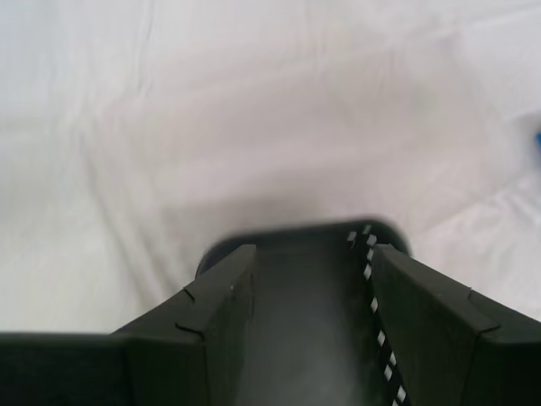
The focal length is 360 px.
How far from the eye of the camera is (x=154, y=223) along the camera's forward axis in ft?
0.785

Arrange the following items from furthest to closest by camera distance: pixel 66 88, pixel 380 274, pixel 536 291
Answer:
pixel 536 291, pixel 66 88, pixel 380 274

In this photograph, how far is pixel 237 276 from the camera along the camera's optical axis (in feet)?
0.263

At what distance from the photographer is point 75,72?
0.826 feet

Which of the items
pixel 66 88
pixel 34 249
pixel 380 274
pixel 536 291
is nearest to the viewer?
pixel 380 274

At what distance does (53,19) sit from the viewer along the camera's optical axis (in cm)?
25.7

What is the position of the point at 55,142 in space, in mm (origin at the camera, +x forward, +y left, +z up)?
(237, 143, 41)

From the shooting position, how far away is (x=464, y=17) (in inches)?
14.14

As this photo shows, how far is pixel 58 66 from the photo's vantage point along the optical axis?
0.250 meters

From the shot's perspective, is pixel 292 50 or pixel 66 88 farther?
pixel 292 50

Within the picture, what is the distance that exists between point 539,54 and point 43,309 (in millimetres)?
506

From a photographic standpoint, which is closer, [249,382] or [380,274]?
[380,274]

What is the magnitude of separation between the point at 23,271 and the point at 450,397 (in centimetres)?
23.6

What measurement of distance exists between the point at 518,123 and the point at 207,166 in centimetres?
30.6

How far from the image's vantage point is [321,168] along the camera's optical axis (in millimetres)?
280

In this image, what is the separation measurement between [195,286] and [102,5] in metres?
0.280

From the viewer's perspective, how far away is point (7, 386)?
0.119 feet

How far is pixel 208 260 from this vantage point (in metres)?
0.240

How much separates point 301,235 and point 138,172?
0.122 meters

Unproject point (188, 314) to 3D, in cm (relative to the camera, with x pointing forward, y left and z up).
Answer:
(6.3, 1.4, -2.0)

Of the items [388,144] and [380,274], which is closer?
[380,274]

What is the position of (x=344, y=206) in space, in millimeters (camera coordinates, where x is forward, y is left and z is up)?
(276, -58, -2)

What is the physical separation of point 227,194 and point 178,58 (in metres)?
0.115
